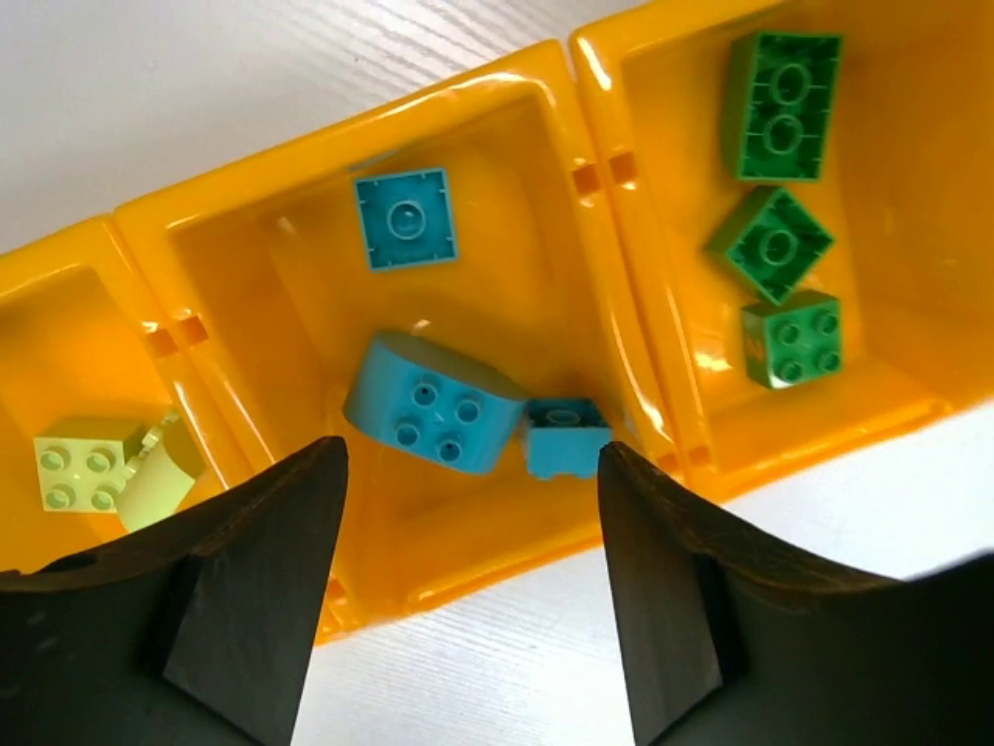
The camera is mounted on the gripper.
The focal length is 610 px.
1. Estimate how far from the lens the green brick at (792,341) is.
About 23.7 cm
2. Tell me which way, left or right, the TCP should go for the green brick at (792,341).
Right
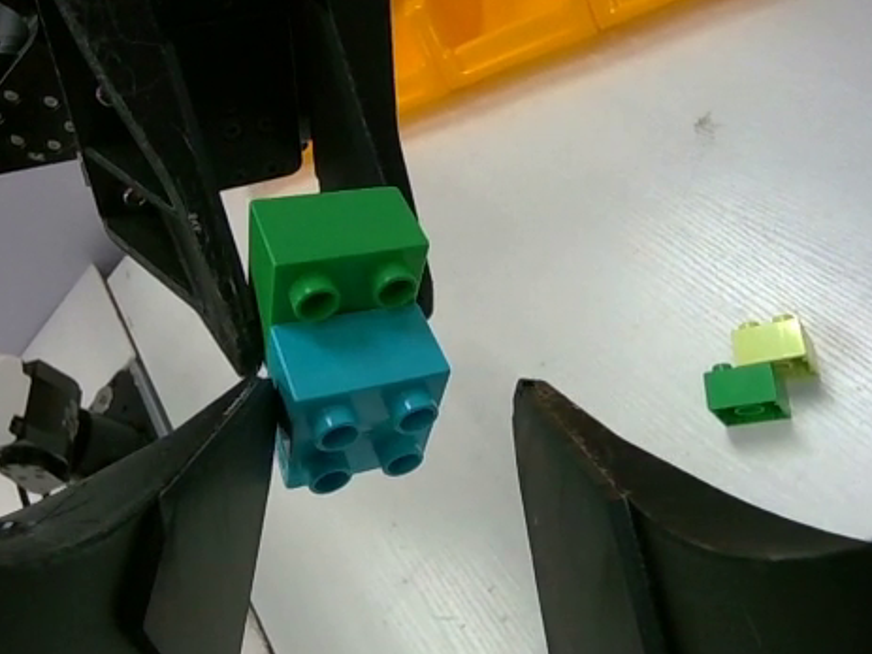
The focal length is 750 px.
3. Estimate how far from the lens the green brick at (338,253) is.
About 13.9 cm
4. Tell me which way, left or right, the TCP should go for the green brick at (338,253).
Left
